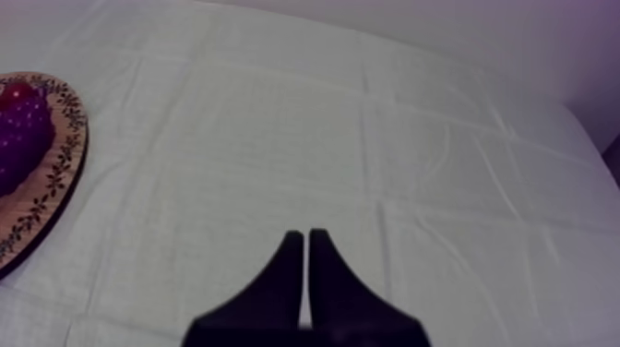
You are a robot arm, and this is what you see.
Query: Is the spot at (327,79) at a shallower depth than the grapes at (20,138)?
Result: No
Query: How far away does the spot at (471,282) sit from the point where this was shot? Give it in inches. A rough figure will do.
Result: Approximately 12 inches.
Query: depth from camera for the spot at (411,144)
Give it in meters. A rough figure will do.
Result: About 0.43 meters from the camera.
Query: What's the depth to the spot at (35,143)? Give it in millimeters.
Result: It's about 265 millimeters away.
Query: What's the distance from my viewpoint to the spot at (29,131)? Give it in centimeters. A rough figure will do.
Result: Depth: 26 centimeters.
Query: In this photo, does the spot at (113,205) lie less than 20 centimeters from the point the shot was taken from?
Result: No
